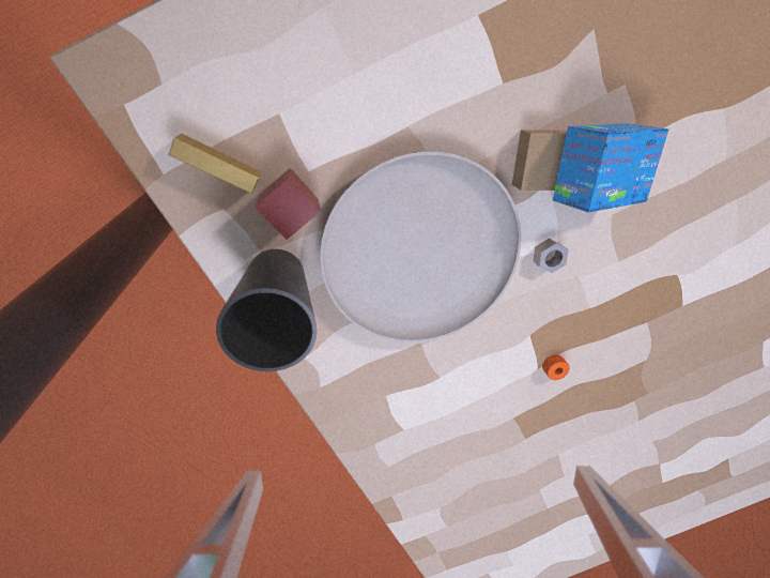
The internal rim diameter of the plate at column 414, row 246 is 17 centimetres.
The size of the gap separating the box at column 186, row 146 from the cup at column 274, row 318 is 5 centimetres.
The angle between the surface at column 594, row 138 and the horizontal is 69°.
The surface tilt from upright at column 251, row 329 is 6°.
